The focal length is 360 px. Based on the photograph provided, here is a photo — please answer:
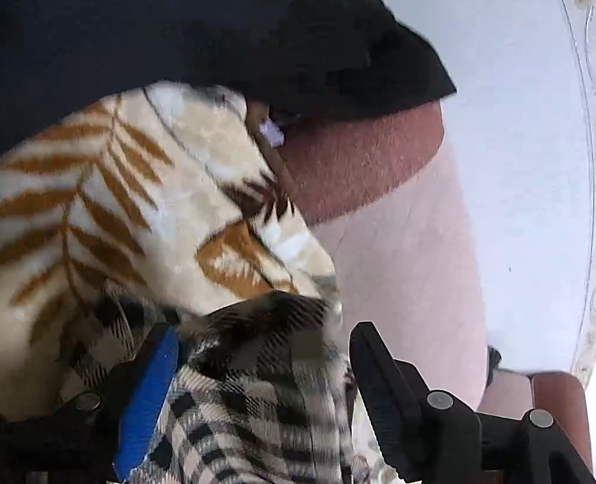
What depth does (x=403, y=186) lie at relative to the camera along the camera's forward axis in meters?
0.388

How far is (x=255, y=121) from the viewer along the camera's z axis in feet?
0.932

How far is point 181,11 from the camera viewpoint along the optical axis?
12.9 cm

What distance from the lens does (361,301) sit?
0.453 m

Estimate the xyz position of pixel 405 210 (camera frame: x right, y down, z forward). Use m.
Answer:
(0.122, -0.035, 0.399)

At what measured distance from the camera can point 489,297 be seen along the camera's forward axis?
0.786 meters

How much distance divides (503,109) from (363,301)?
0.422m

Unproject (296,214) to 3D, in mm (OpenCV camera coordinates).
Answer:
(-1, -25, 335)

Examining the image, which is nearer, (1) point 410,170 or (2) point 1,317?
(2) point 1,317

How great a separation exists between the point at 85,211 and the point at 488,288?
2.744 feet

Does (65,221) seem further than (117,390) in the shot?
Yes

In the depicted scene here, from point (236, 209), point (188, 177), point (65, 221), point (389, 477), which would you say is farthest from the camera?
point (389, 477)

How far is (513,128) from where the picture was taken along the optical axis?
549mm

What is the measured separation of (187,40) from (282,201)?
0.174m

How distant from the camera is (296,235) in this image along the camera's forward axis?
0.345m

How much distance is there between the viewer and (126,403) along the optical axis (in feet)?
0.240

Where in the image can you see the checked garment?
(252, 441)

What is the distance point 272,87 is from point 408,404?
254 mm
